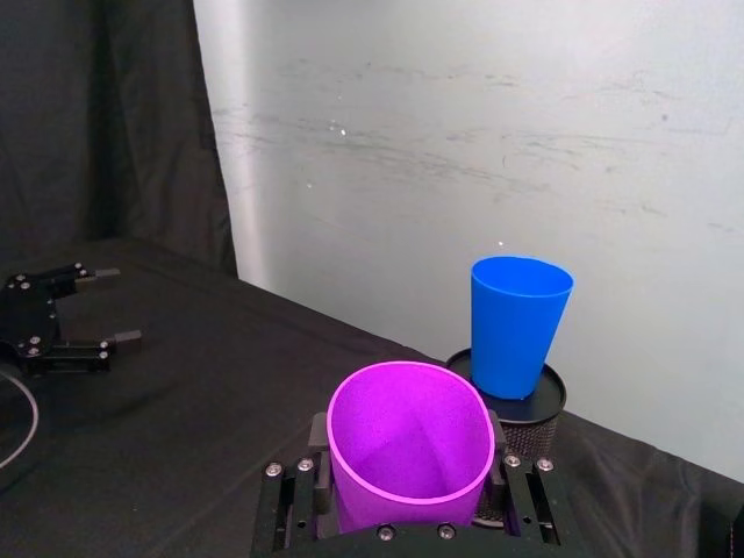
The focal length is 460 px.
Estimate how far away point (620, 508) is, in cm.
34.0
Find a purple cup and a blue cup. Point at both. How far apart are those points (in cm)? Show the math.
Purple cup: pixel (409, 427), depth ≈ 17.0 cm
Blue cup: pixel (517, 316), depth ≈ 27.0 cm
Gap in the image plane ≈ 7.9 cm
Depth gap = 27.0 - 17.0 = 10.0 cm
Straight-line distance = √(gap in the image plane² + depth gap²) = √(7.9² + 10.0²) = 12.7 cm
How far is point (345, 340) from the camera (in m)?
0.538
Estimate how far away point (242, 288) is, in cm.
64.7
